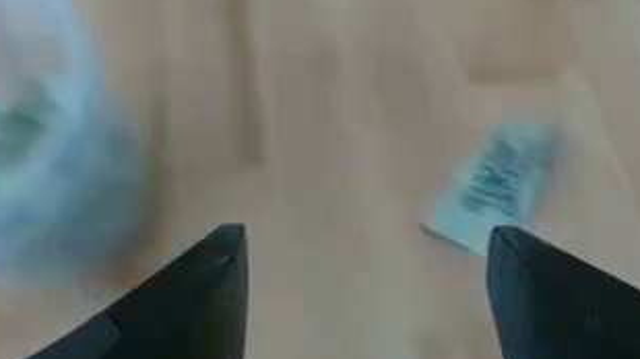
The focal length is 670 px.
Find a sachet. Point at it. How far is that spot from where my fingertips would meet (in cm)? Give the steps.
Where the fingertips would meet: at (371, 255), depth ≈ 11.0 cm
Sachet: at (494, 182), depth ≈ 24.1 cm
Forward = object depth - fingertip depth = 24.1 - 11.0 = 13.1 cm
Right of the fingertips ≈ 5.7 cm
Down from the fingertips ≈ -0.3 cm
Distance = sqrt(forward^2 + right^2 + down^2) = sqrt(13.1^2 + 5.7^2 + (-0.3)^2) = 14.3 cm
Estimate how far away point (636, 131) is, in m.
0.243
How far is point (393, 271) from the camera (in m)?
0.240
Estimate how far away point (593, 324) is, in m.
0.074
